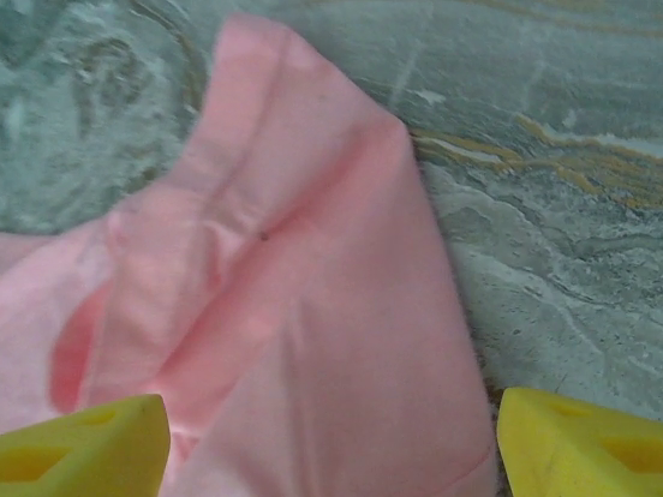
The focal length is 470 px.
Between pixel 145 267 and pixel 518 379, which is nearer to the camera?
pixel 518 379

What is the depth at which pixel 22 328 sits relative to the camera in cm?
22.7

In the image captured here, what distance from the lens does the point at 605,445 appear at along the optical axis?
7.1 cm

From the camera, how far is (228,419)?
0.125 meters

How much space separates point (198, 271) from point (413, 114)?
0.284 feet

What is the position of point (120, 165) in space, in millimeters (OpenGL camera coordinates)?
(-95, 37, -208)

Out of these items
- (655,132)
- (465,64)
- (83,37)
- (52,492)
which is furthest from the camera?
(83,37)

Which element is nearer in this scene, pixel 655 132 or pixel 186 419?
pixel 655 132

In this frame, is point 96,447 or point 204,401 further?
point 204,401

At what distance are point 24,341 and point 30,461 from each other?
0.184 meters

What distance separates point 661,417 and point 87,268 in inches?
8.47

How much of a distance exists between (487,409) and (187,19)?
189 millimetres

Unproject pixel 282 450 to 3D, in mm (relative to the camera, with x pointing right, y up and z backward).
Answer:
(-13, -52, -122)

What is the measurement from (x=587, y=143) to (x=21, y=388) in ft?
0.847

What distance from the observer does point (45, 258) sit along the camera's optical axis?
0.731ft

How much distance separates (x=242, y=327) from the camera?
0.160 m

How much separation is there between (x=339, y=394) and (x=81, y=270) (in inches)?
5.71

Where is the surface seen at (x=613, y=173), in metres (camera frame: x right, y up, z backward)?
(0.076, 0.020, -0.126)

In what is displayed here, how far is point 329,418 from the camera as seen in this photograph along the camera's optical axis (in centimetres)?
12.6

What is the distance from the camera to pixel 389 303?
0.446 ft

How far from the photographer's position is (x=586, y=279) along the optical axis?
0.127 m

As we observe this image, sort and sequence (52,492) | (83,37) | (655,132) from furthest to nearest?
(83,37)
(655,132)
(52,492)

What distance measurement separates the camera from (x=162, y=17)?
0.204 m
